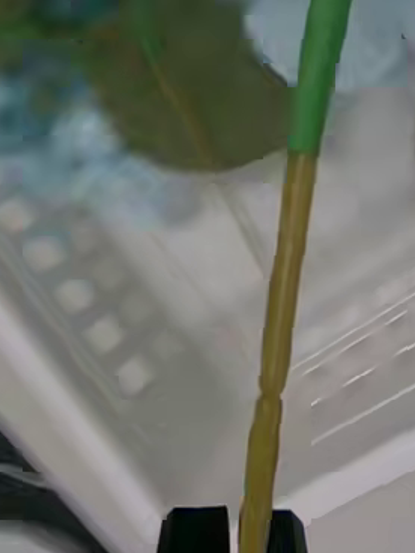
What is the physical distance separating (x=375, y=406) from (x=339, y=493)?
3.9 centimetres

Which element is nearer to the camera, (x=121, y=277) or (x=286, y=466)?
(x=286, y=466)

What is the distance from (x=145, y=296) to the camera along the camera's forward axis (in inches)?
13.93

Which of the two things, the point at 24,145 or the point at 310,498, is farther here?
the point at 24,145

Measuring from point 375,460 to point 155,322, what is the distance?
157 mm

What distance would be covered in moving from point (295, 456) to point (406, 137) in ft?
0.544

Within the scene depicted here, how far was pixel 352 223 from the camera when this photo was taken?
1.037ft

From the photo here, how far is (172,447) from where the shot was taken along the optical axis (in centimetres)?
30.0

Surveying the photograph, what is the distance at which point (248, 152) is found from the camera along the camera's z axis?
0.278m

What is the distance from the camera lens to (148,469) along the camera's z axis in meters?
0.281

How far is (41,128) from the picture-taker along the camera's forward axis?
0.998 ft

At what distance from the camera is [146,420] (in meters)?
0.298

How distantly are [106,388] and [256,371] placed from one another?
3.97 inches

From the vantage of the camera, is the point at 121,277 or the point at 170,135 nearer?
the point at 170,135

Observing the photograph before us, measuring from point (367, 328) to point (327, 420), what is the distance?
2.72 inches

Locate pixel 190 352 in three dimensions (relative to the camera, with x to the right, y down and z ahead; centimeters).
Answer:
(-1.0, 4.5, 35.7)

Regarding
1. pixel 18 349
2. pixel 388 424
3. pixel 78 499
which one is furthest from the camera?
pixel 78 499

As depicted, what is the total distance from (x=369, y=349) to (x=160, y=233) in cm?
13.6

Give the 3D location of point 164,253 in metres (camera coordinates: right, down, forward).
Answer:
(-0.025, -0.014, 0.353)

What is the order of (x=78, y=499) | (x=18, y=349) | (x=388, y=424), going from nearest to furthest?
(x=388, y=424), (x=18, y=349), (x=78, y=499)

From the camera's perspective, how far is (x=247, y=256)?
1.110 ft

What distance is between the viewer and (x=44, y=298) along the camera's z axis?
0.946ft

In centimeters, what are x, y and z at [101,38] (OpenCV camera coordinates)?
(-5.1, -11.4, 27.7)
